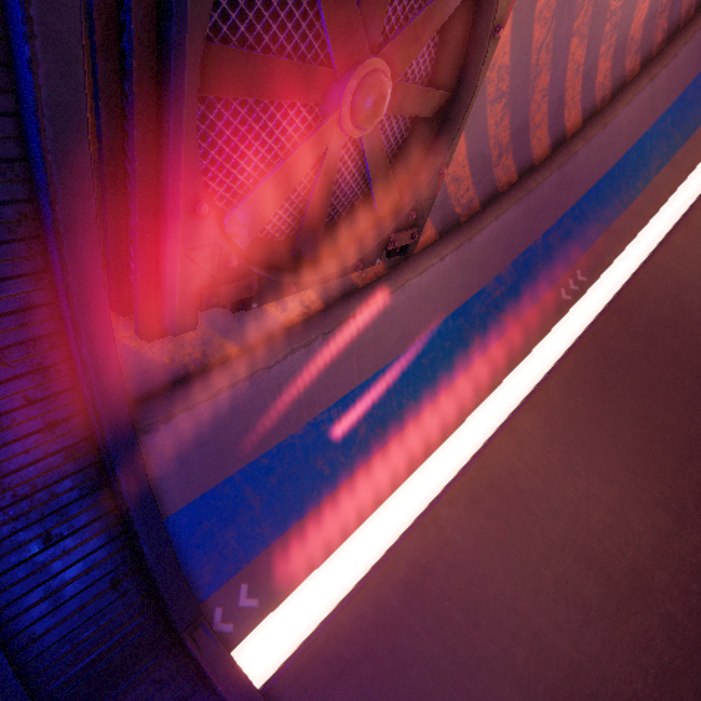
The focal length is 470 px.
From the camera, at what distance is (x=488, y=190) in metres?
12.6

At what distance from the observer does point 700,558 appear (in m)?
10.3

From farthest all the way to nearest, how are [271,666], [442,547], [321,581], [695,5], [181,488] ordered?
[695,5] > [442,547] > [321,581] > [271,666] > [181,488]

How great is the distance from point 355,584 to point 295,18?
30.0 ft

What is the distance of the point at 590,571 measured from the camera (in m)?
9.89

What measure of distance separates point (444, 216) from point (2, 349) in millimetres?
9427

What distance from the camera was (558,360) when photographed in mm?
14060

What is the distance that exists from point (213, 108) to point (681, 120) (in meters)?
19.2

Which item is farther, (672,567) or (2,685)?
(672,567)

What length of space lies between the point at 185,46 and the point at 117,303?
3.20 m

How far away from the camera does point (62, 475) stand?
18.9ft

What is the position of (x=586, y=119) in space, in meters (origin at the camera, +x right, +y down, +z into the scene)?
(7.26, -7.06, 14.82)

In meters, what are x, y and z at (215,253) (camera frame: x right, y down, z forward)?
(-1.54, -1.09, 5.50)

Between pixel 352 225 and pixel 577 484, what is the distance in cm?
824

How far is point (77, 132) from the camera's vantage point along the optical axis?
4130 millimetres

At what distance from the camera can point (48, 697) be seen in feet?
19.1

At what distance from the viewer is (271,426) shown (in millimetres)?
8552

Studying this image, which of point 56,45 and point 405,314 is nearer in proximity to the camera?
point 56,45

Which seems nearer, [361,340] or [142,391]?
[142,391]

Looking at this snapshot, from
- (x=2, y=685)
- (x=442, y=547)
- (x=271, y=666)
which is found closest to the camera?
(x=2, y=685)

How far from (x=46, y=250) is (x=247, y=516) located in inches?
215

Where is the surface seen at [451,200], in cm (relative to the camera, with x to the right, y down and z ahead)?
(245, -357, 1155)

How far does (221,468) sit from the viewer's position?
25.8 feet
